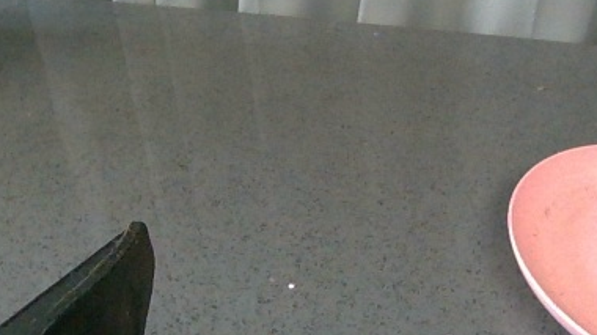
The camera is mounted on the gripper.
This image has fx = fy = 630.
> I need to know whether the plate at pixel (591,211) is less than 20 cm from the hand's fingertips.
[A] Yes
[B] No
[B]
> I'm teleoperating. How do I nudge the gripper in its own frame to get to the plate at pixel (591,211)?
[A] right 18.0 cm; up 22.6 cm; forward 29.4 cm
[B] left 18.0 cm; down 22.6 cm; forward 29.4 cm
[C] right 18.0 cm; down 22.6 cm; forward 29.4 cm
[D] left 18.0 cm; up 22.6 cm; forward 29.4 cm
[C]
